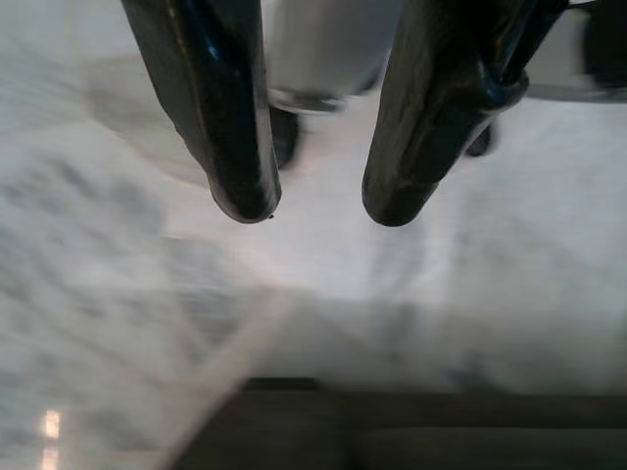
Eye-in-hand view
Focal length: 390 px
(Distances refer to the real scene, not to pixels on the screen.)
Operator: dist the spot at pixel [609, 367] to the spot at pixel [420, 266]? Tell me briefly.
Robot: roughly 19.9 inches
Operator: Depth estimate for the spot at pixel [107, 219], please. Answer in a sentence.
Robot: It's roughly 23.6 inches from the lens.
Operator: How far does the camera sit from the spot at pixel [251, 114]? Tell me briefly.
Robot: 2.4 inches.
Operator: closer to camera: the spot at pixel [420, 266] or the spot at pixel [609, 367]? Answer in a sentence.
Robot: Pretty sure it's the spot at pixel [420, 266].
Operator: So how far is the spot at pixel [251, 114] from the spot at pixel [107, 219]? Tell me briefly.
Robot: 24.6 inches
Operator: I'd like to know the distance between the spot at pixel [409, 285] and the spot at pixel [585, 306]. Tell me briefly.
Robot: Around 16.2 inches, point to point.
Operator: depth check: the spot at pixel [409, 285] vs the spot at pixel [585, 306], which is farther
Answer in a sentence.
Robot: The spot at pixel [585, 306] is the more distant one.
